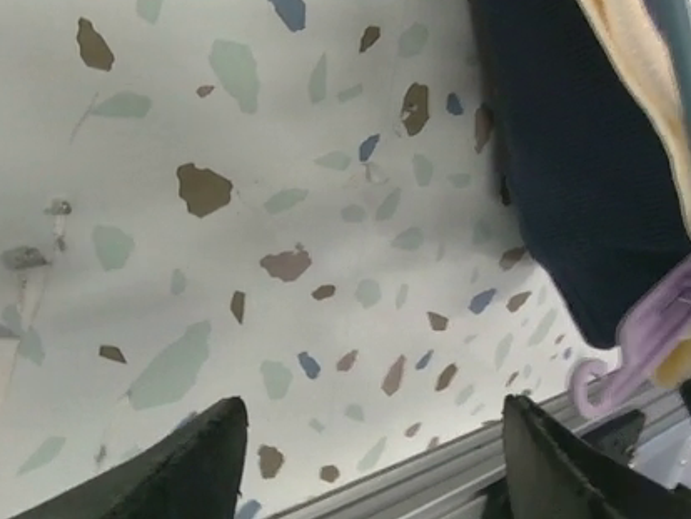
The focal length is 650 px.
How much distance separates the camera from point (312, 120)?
215 mm

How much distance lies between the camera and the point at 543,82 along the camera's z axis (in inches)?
8.44

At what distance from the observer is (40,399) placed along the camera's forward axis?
0.631ft

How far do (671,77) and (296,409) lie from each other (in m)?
0.181

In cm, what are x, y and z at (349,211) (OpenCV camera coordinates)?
(0.2, -1.7, 23.9)

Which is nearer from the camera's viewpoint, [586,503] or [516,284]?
[586,503]

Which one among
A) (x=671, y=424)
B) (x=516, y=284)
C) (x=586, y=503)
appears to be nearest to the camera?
(x=586, y=503)

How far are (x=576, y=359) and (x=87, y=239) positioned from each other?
32.2cm

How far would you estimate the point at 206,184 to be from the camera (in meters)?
0.200

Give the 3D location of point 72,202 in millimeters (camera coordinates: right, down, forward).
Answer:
(-71, -14, 178)

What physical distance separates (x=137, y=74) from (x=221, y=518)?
0.373ft

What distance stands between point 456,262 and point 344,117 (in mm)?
97

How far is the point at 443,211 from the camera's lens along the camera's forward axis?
0.272 meters

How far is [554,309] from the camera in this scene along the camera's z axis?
0.365m

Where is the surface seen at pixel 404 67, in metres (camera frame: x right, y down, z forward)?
(0.021, -0.067, 0.231)

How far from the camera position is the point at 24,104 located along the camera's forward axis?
16.3cm

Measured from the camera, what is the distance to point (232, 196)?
0.207 m

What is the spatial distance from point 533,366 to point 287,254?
0.206m

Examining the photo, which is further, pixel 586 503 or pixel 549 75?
pixel 549 75

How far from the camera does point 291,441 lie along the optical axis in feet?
0.870

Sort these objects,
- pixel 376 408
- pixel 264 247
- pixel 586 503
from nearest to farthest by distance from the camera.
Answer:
pixel 586 503
pixel 264 247
pixel 376 408

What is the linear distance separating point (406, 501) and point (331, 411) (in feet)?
0.326
